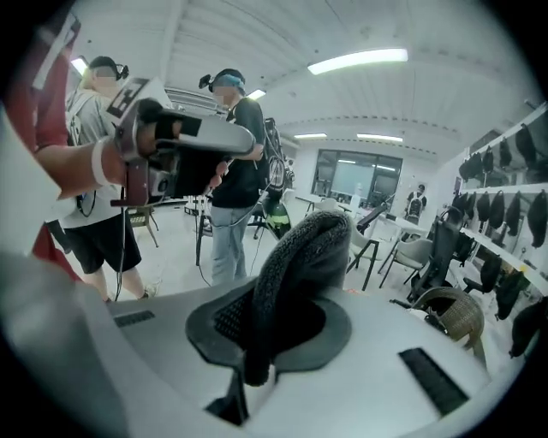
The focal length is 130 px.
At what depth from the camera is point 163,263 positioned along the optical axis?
1160mm

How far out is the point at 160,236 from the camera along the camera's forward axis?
5.271ft

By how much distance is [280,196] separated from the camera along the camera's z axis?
80.7 cm

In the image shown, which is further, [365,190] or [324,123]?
[365,190]

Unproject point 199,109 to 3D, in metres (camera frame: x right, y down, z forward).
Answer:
(-1.942, -2.785, 2.585)

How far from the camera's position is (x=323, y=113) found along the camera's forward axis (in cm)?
276.8

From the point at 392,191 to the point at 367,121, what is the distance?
2.72 meters

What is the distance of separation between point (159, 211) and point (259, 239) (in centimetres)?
245.3

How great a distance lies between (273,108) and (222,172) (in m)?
4.03

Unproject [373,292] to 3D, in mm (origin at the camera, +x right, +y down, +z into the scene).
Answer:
(1186, 937, 1146)

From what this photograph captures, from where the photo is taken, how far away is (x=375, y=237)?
2761 mm

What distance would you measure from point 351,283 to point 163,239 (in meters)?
2.63

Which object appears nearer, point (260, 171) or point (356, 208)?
point (260, 171)

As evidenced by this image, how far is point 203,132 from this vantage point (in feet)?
0.35

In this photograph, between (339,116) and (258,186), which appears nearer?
(258,186)

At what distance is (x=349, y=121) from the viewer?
2640mm

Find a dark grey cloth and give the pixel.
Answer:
(302, 256)

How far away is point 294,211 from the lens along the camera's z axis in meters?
4.01
